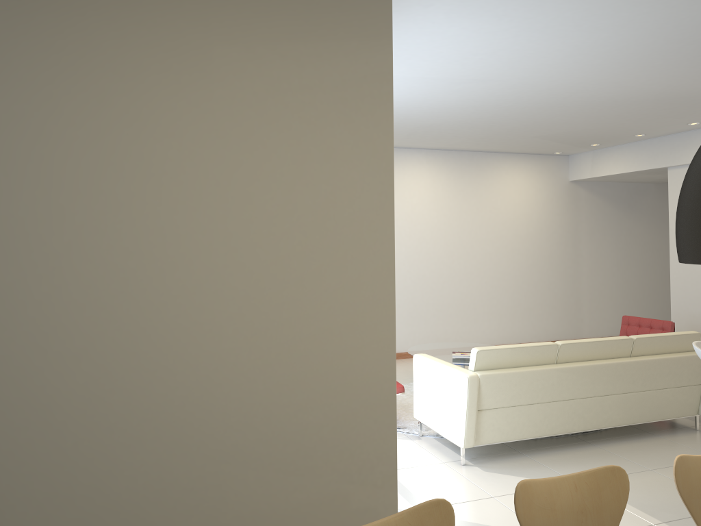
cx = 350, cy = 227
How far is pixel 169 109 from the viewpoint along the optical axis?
247 centimetres

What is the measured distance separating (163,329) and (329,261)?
29.5 inches

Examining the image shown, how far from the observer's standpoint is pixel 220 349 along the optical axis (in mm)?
2514

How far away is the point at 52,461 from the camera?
7.53ft

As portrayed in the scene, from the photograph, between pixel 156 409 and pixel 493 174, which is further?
pixel 493 174

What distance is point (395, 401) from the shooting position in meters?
2.77

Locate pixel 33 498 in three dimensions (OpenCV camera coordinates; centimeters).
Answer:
(-119, 101, 227)

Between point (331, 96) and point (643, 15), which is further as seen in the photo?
point (643, 15)

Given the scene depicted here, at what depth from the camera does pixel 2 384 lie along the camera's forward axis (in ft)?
7.37

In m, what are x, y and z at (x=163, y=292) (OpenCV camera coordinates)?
(-0.75, 0.26, 2.44)

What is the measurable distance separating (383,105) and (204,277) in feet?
3.65

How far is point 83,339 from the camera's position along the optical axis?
234cm

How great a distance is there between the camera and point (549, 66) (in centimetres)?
500

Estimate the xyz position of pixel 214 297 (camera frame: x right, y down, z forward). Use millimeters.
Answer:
(-563, 292, 2511)

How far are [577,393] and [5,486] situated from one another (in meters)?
4.22

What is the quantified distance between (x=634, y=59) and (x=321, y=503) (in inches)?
162

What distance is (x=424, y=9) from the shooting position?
3.74 meters

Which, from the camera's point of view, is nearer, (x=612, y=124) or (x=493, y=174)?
(x=612, y=124)

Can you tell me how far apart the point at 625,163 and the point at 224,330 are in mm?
8137

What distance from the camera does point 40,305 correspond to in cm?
229

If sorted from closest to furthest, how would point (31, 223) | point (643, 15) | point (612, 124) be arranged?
point (31, 223)
point (643, 15)
point (612, 124)

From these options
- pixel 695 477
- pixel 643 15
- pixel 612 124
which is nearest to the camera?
pixel 695 477

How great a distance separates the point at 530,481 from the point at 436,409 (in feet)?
9.72
